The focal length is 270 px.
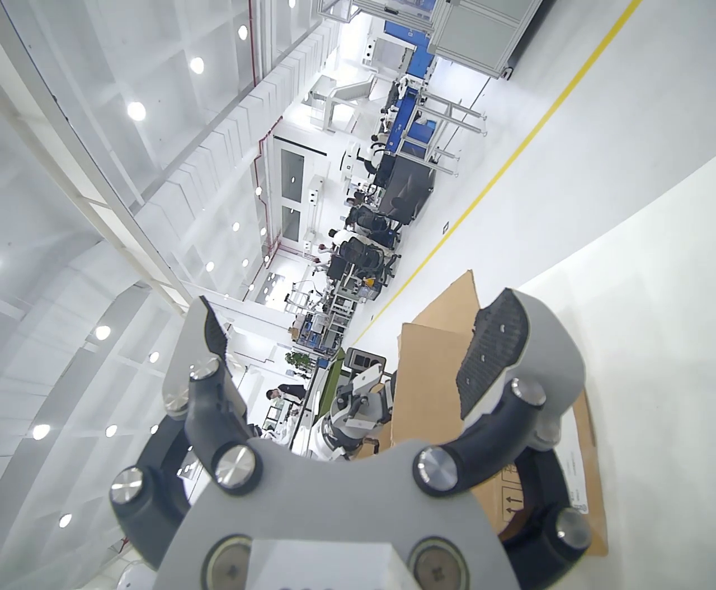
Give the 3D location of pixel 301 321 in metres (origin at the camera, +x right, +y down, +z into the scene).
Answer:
(-1.058, 0.866, 6.184)

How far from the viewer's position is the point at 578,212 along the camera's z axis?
3.985 feet

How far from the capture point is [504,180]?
204.4 cm

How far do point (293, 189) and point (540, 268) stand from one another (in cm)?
594.8

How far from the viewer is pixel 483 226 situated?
218.4 centimetres

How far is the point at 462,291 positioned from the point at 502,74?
3125 mm

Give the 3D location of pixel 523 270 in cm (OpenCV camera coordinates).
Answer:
(102.8, -7.7, 150.0)

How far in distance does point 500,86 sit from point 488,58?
58.5cm

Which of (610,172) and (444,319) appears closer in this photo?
(444,319)

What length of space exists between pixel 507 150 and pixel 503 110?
2.226 ft

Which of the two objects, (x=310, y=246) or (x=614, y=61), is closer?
(x=614, y=61)

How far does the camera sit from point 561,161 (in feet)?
4.687

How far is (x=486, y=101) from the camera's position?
117.94 inches

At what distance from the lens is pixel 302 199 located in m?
6.381

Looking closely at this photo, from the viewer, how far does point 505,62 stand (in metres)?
2.262

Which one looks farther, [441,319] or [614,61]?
[614,61]

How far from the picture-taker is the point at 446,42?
7.464 ft

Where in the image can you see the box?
[430,357]
